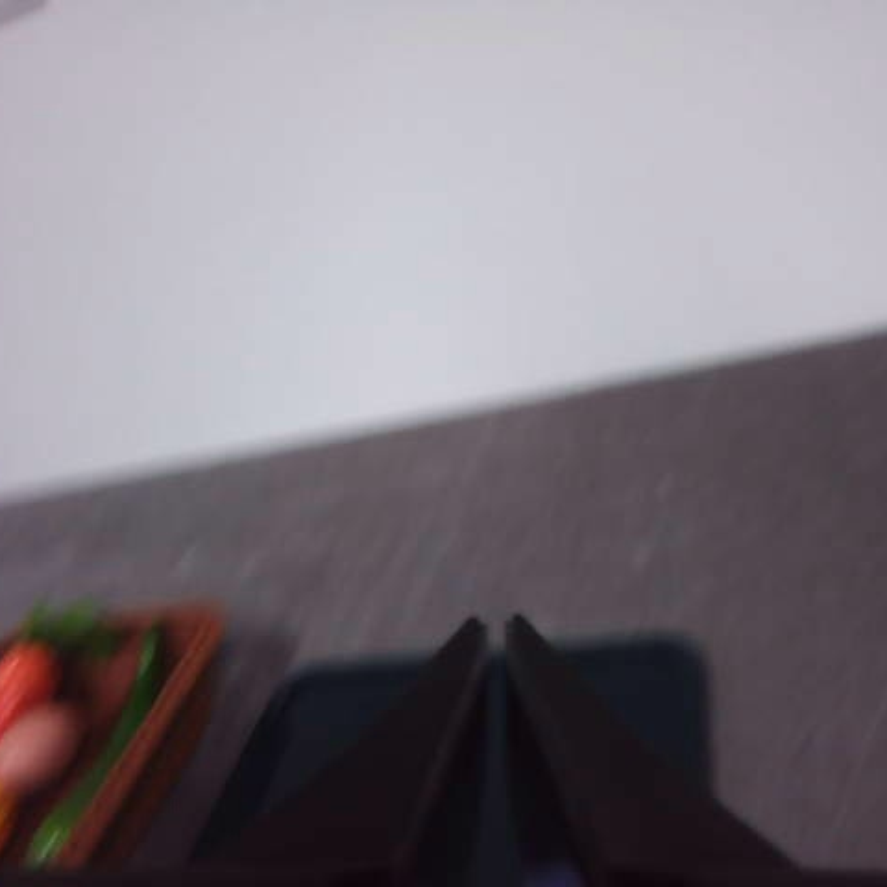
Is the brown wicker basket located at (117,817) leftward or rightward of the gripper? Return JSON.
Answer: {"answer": "left"}
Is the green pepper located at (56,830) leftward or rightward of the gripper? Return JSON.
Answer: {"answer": "left"}
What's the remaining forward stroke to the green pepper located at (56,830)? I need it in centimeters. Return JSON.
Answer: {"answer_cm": 22.2}
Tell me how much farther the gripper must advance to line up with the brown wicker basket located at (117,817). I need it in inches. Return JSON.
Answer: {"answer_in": 9.0}
